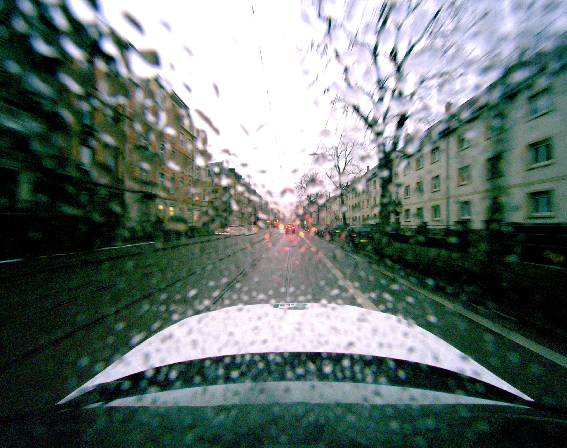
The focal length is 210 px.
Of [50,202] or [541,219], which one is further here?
[50,202]

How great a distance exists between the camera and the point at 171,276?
639cm

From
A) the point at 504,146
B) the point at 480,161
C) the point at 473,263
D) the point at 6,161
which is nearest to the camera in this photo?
the point at 504,146

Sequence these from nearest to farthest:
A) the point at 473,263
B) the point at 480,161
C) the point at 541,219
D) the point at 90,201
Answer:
the point at 473,263, the point at 541,219, the point at 480,161, the point at 90,201

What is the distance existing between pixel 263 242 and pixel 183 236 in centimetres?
911

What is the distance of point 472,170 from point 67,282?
24.8m

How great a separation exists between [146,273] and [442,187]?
24.9m

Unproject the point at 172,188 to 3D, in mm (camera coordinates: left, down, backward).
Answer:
(16946, -4904, -31181)

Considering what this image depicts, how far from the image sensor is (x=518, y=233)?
896cm

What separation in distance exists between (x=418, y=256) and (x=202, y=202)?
1524 inches

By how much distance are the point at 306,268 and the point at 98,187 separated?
2112cm

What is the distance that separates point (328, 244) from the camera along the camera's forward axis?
18.5 m

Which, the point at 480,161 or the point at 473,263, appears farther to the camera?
the point at 480,161

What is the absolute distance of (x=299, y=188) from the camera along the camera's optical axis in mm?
49930

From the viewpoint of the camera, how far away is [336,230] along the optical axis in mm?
22733

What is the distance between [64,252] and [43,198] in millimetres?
8805

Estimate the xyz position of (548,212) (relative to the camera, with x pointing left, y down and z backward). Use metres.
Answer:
(-15.26, -0.59, -12.41)

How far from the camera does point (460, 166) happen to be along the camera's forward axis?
61.3 ft

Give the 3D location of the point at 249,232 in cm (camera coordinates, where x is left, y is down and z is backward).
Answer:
(607, 156, -3387)

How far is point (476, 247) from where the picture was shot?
13.0m

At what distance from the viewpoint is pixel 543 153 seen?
1267 cm

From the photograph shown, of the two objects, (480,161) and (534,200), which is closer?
(534,200)

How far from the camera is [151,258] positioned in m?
9.63
